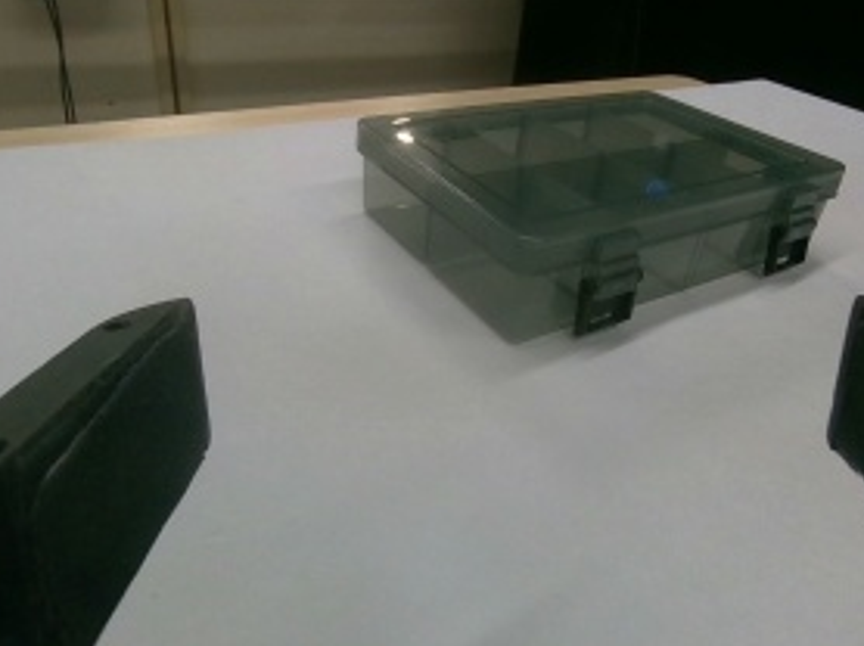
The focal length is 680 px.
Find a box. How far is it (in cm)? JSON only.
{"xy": [573, 206], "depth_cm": 25.8}
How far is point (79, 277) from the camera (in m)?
0.260
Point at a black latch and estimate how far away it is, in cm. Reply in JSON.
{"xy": [613, 274], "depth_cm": 24.5}
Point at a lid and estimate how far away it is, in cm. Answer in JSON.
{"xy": [545, 175], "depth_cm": 28.7}
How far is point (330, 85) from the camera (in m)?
1.627
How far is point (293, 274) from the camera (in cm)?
27.7
